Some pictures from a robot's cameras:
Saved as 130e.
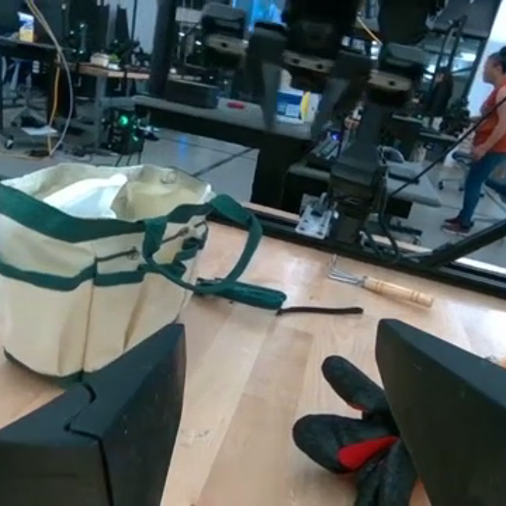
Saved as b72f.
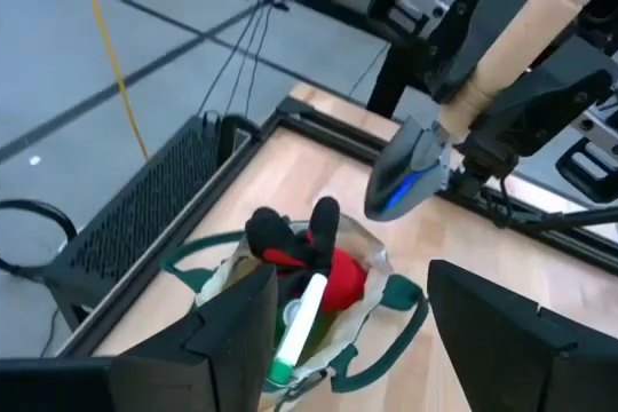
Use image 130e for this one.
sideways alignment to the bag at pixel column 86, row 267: Left: 4.4 in
